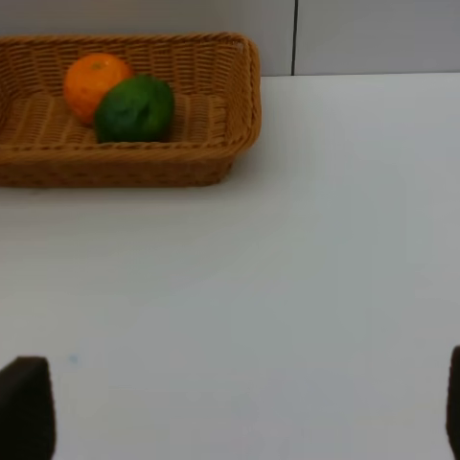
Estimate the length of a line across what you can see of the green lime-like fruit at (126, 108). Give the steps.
True size ≈ 7.0 cm
Edges: (96, 109), (173, 107)
Apparent size = sqrt((173 - 96)^2 + (109 - 107)^2) = 77 px
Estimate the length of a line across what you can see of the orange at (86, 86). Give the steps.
True size ≈ 6.9 cm
Edges: (69, 107), (114, 55)
Apparent size = sqrt((114 - 69)^2 + (107 - 55)^2) = 69 px
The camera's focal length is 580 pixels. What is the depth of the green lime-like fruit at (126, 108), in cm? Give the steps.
Depth = focal length * true size / apparent size = 580 * 7.0 / 77 = 52.7 cm
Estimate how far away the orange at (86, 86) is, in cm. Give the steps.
Depth = focal length * true size / apparent size = 580 * 6.9 / 69 = 58.0 cm
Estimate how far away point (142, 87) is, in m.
0.533
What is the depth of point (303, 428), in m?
0.388
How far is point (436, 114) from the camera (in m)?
0.619
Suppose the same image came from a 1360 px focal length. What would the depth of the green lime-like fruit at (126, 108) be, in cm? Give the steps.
Depth = focal length * true size / apparent size = 1360 * 7.0 / 77 = 123.6 cm
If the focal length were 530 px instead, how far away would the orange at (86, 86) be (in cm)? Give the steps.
Depth = focal length * true size / apparent size = 530 * 6.9 / 69 = 53.0 cm
